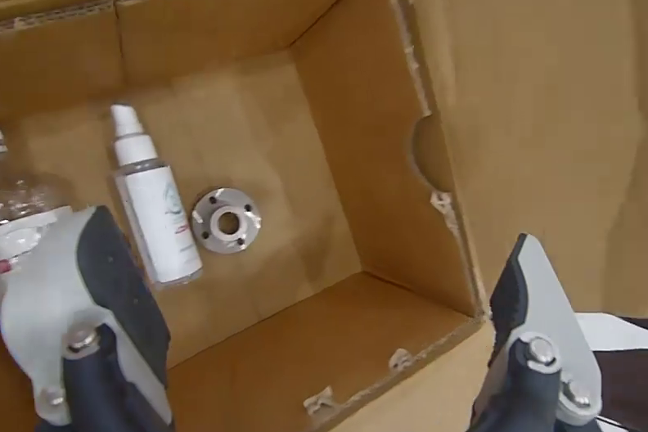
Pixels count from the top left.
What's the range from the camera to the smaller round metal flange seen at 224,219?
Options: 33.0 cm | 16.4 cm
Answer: 33.0 cm
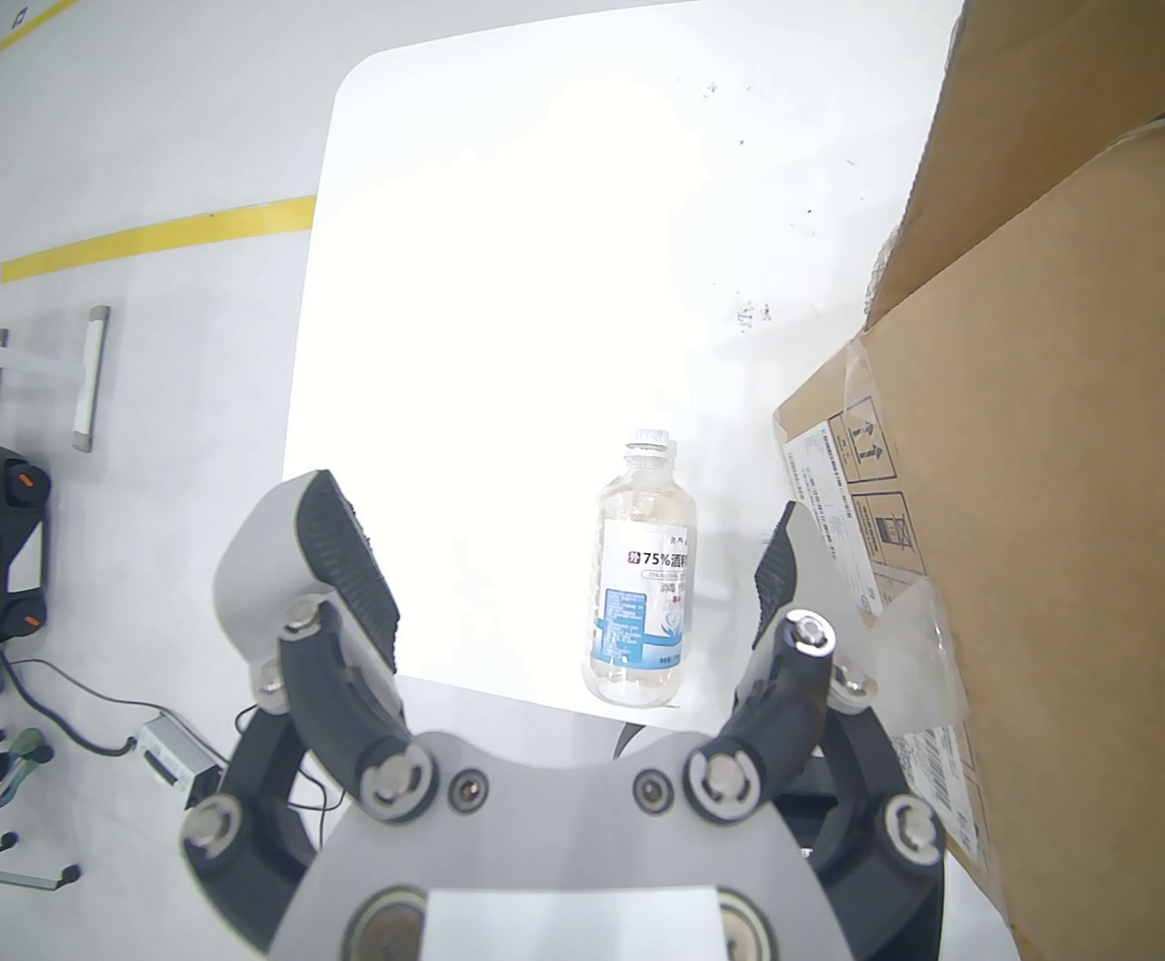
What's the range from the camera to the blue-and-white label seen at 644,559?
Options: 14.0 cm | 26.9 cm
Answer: 26.9 cm
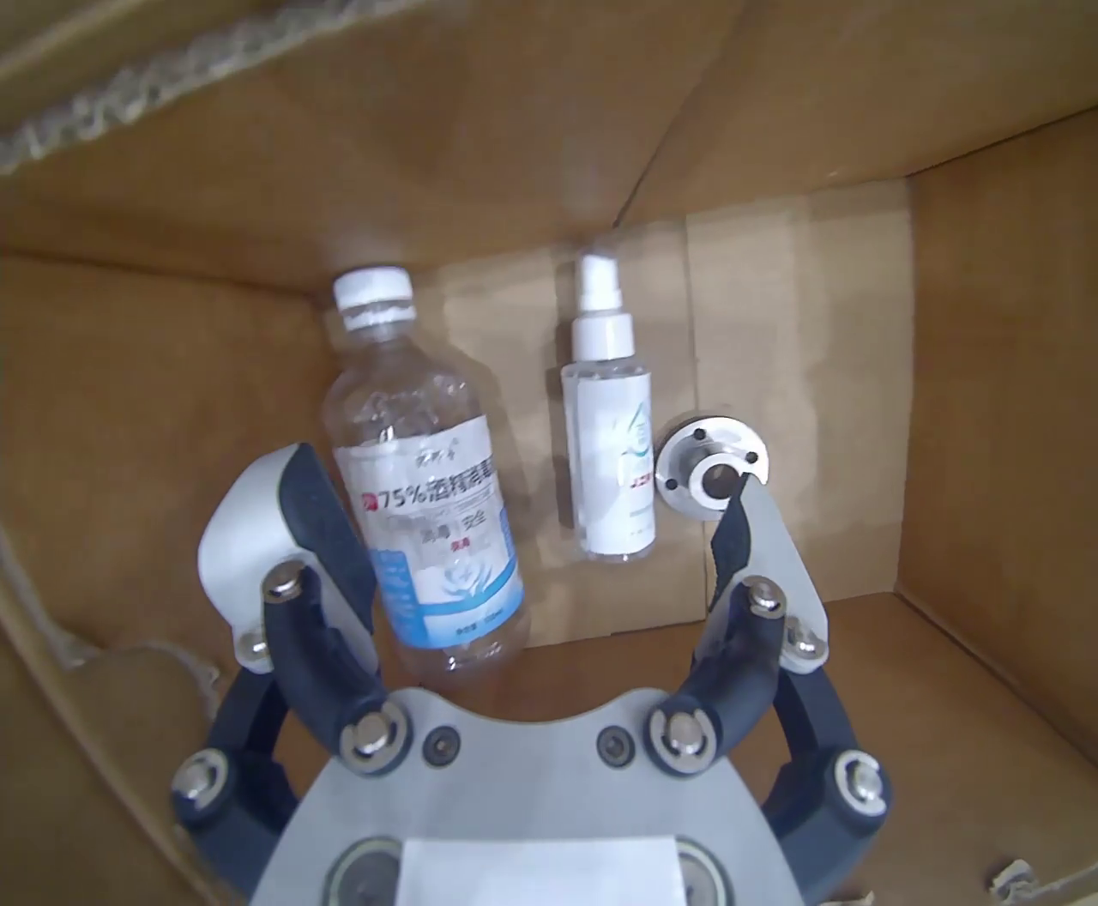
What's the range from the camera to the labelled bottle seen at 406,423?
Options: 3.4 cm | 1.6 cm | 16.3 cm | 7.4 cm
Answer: 16.3 cm
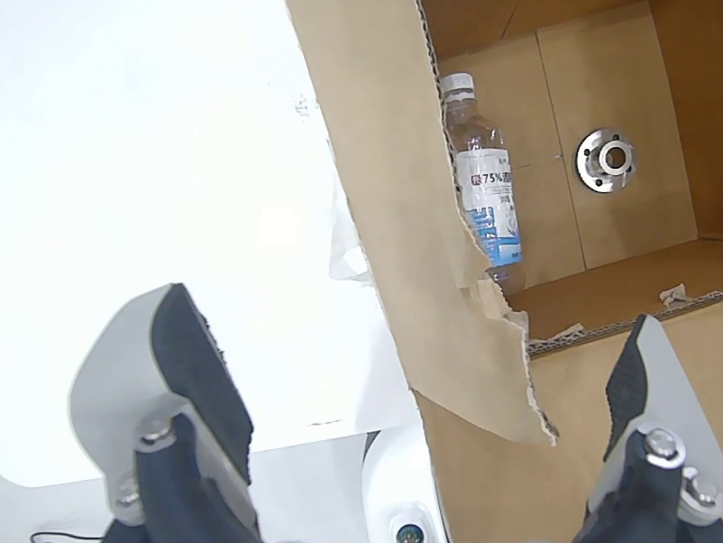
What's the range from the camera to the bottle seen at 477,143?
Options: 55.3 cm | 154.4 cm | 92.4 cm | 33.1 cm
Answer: 33.1 cm
